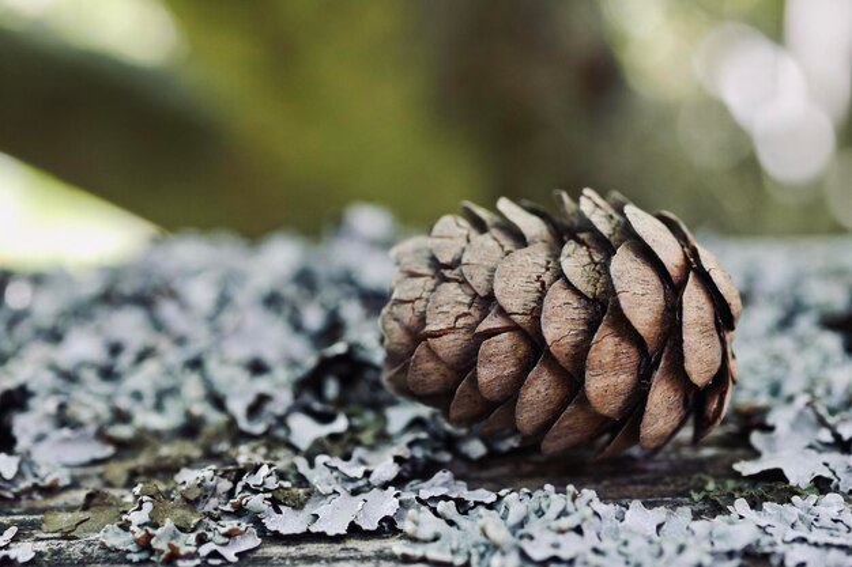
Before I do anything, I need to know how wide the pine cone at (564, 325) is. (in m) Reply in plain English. The pine cone at (564, 325) is approximately 0.021 meters in width.
